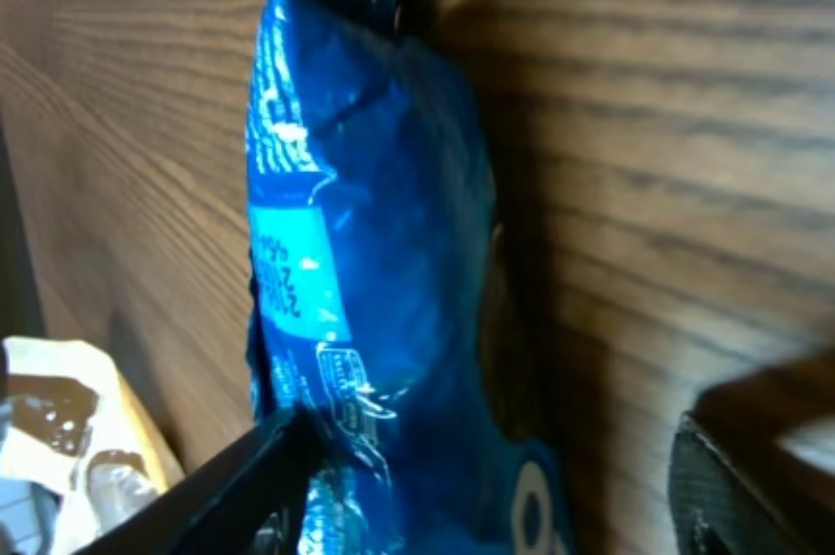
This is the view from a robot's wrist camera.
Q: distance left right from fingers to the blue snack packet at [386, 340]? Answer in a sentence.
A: The lateral offset of the blue snack packet at [386, 340] from the gripper fingertips is 13 mm left.
